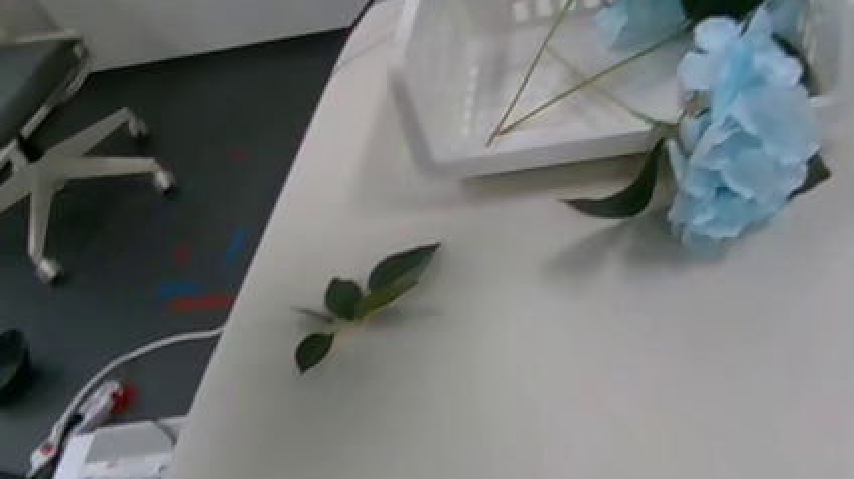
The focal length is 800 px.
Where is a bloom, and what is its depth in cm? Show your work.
Position in the image: (756, 135)
Edges: (744, 29), (744, 230)
Span in the image = 230 − 29 = 201 px
Actual span ≈ 14.4 cm
Distance = focal length × actual span ÷ span in the image = 800 × 14.4 ÷ 201 = 57.3 cm
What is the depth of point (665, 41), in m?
0.755
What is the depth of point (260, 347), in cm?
64.1
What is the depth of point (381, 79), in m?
0.881
